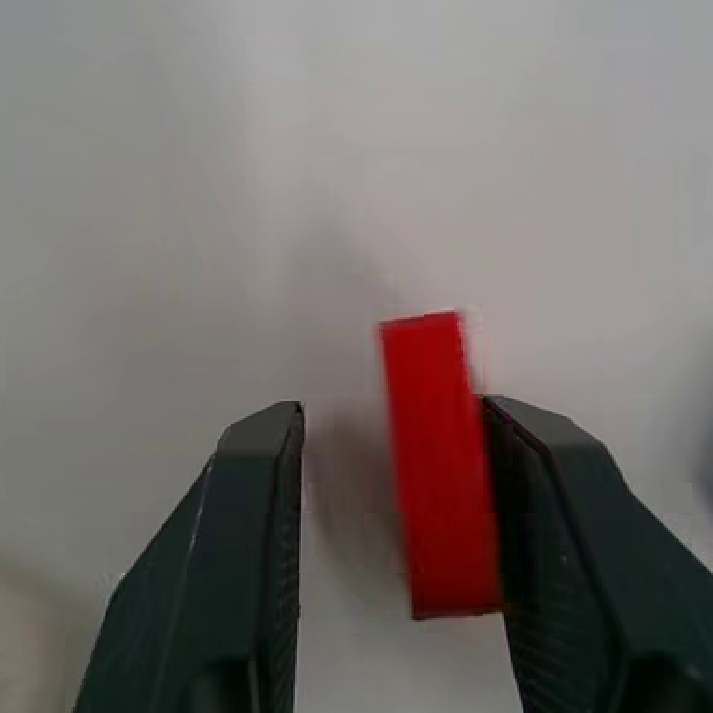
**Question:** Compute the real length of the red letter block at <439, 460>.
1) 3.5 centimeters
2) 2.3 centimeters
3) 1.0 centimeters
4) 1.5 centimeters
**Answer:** 1

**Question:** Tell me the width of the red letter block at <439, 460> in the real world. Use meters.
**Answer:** 0.011 meters

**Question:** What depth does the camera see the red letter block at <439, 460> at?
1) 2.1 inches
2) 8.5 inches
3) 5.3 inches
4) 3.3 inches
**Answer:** 4

